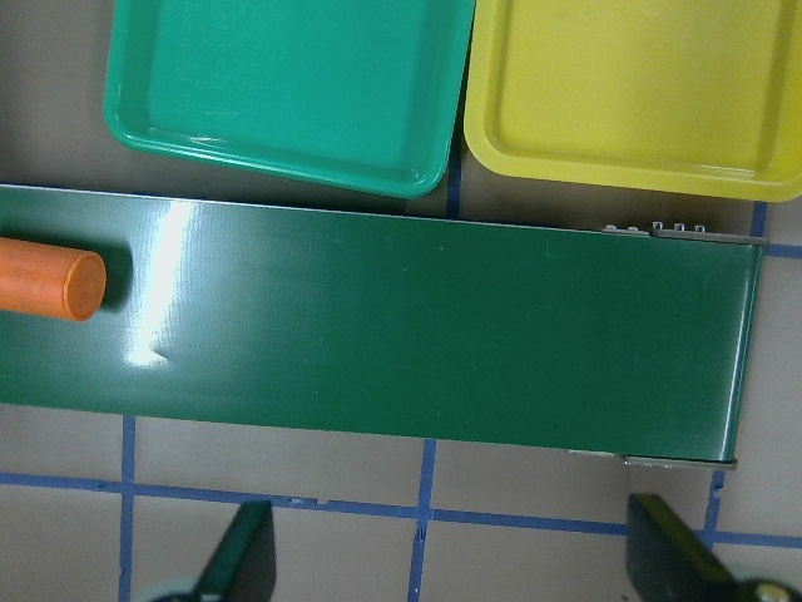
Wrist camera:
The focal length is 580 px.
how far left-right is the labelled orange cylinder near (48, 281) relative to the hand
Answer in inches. 9.2 in to the left
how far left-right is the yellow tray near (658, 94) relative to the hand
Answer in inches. 7.0 in to the right
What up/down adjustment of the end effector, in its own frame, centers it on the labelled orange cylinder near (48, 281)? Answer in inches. 1.9 in up
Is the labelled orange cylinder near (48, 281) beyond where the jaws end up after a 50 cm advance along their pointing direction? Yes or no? no
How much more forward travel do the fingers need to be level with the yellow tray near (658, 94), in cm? 29.6 cm
